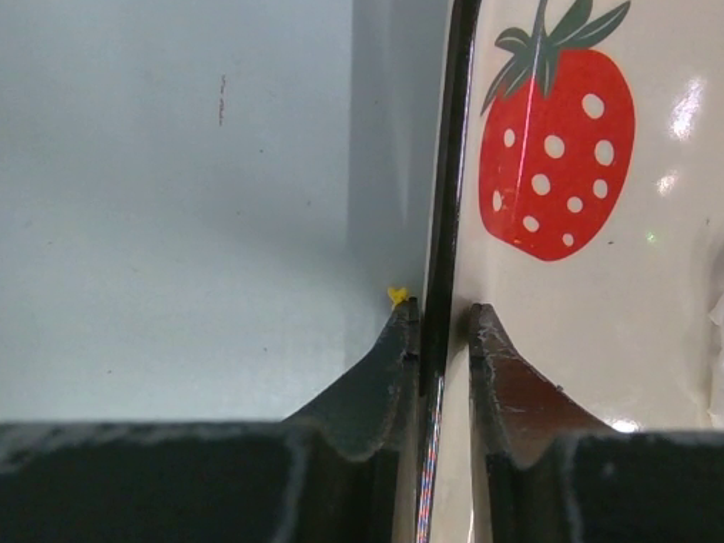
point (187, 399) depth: 5.9 inches
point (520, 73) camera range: 5.0 inches
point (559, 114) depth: 5.2 inches
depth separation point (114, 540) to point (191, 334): 4.3 inches
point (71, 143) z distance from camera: 4.8 inches
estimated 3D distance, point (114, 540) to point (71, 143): 4.1 inches
